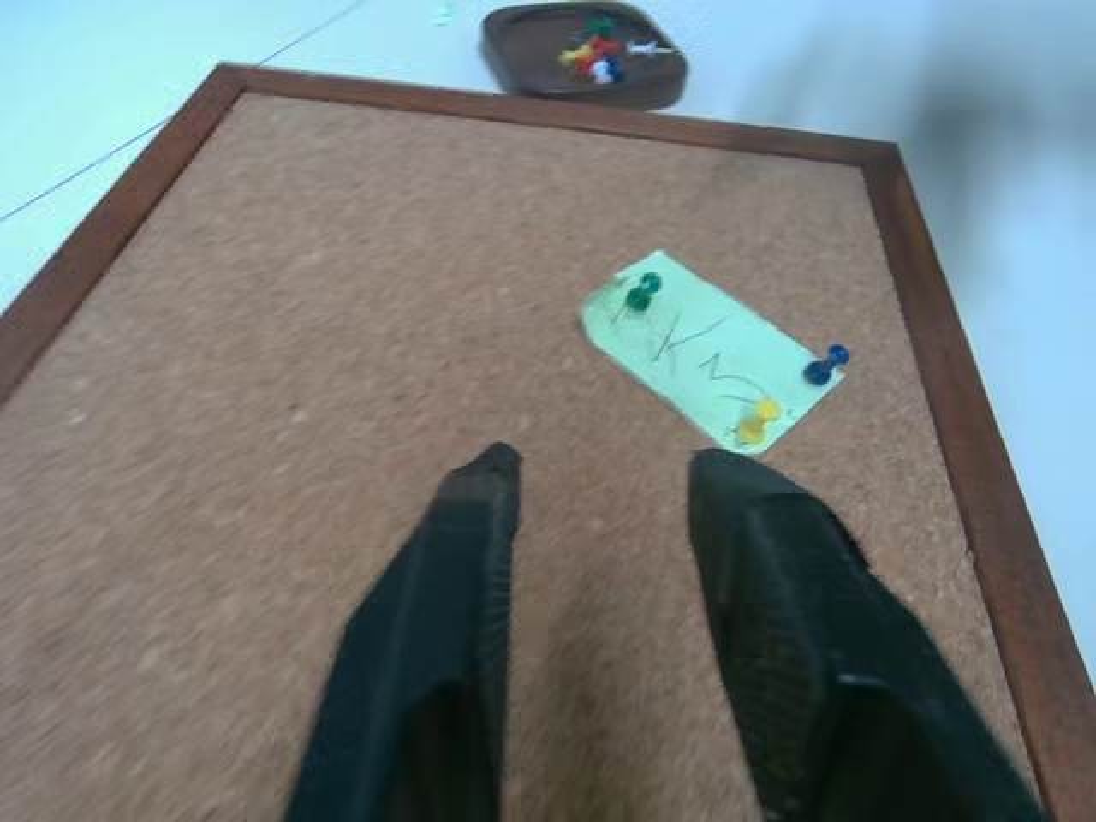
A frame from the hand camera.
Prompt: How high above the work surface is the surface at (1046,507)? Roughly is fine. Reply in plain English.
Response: Relative to the work surface, the height of the surface at (1046,507) is 0 mm.

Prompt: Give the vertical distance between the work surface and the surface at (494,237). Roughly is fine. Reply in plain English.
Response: The surface at (494,237) is 16 mm above the work surface.

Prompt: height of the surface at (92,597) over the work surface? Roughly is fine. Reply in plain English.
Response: Relative to the work surface, the height of the surface at (92,597) is 18 mm.

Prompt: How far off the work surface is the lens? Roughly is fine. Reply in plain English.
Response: The camera is 167 mm above the work surface.

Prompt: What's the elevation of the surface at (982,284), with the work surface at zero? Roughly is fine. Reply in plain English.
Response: Relative to the work surface, the height of the surface at (982,284) is 0 mm.

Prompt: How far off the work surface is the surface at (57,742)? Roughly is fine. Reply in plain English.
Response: Relative to the work surface, the height of the surface at (57,742) is 18 mm.

